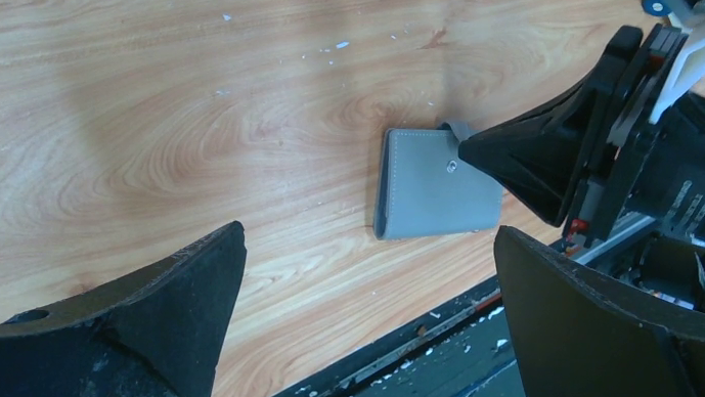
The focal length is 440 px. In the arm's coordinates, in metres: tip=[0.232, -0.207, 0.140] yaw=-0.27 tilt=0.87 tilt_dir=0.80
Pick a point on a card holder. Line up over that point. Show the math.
Card holder: pixel (439, 196)
Where the gripper would land: (258, 181)
Error right in the picture ≈ 0.127 m
Error up in the picture ≈ -0.017 m
Picture right, in the arm's axes = (cos(yaw), sin(yaw)) = (cos(-0.27), sin(-0.27)) = (0.964, -0.267)
Picture up, in the arm's axes = (-sin(yaw), cos(yaw)) = (0.267, 0.964)
Move = error right · picture right + error up · picture up = 0.127 · (0.964, -0.267) + (-0.017) · (0.267, 0.964) = (0.118, -0.050) m
Goal = tip + move = (0.232, -0.207) + (0.118, -0.050) = (0.350, -0.257) m
Distance to move = √(0.118² + (-0.050)²) = 0.128 m
Lined up before the move (within 0.02 m)? 0.128 ≥ 0.02, so no
